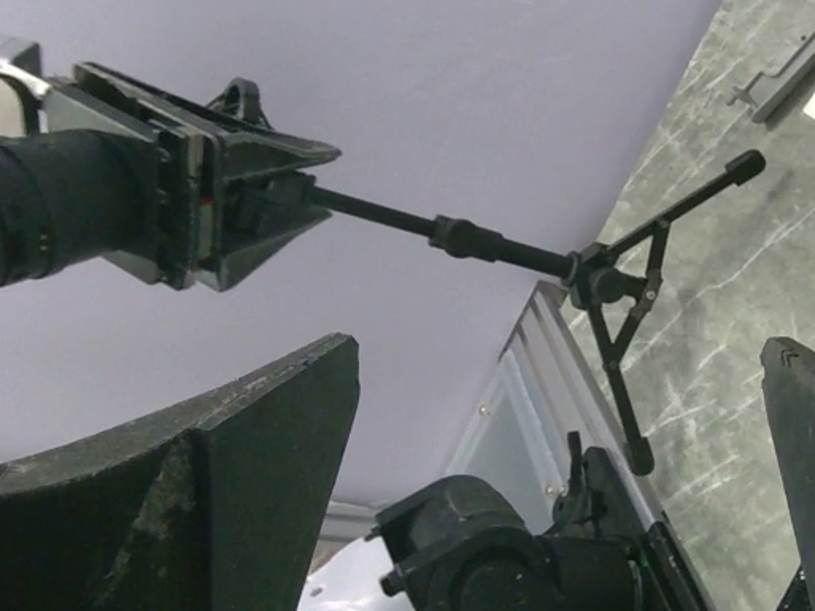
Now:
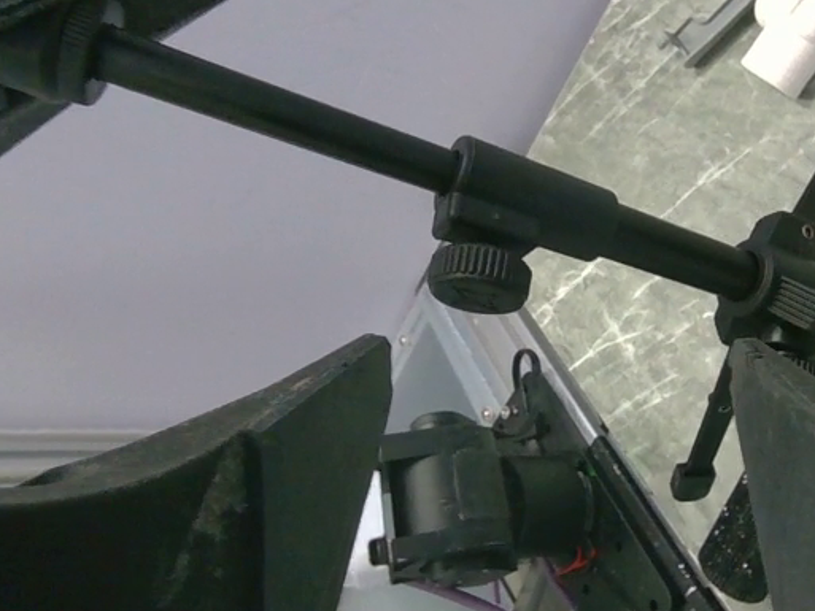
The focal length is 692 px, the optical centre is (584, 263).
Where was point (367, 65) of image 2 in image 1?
[447, 134]
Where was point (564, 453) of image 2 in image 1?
[617, 538]
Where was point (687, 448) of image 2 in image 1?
[745, 542]
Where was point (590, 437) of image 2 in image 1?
[647, 522]
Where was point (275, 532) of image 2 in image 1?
on the gripper
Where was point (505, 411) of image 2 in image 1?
[565, 488]
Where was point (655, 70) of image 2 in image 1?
[727, 128]
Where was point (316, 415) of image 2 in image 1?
on the gripper
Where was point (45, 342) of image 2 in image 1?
[152, 392]
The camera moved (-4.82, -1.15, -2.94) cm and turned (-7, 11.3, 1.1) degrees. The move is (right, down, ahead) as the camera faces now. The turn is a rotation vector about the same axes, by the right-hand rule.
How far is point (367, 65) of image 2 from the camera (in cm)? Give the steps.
Same point in image 1: (447, 134)
Lens distortion: small
With the camera's turn undone = (447, 134) rotated by (7, -11.3, -1.1) degrees = (286, 37)
Parallax in x = 286 - 367 = -81 px
Pixels from centre = 286 - 584 = -298 px
Depth = (focal length × move right - pixels from centre × move ahead) / parallax = (692 × (-4.82) - (-298) × (-2.94)) / (-81) = (-3335.44 - 876.12) / (-81) = -4211.56 / (-81) = 52.0 cm
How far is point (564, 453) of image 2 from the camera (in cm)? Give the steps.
Same point in image 1: (617, 538)
Lens distortion: small
With the camera's turn undone = (617, 538) rotated by (7, -11.3, -1.1) degrees = (485, 447)
Parallax in x = 485 - 564 = -79 px
Pixels from centre = 485 - 584 = -99 px
Depth = (focal length × move right - pixels from centre × move ahead) / parallax = (692 × (-4.82) - (-99) × (-2.94)) / (-79) = (-3335.44 - 291.06) / (-79) = -3626.5 / (-79) = 45.9 cm
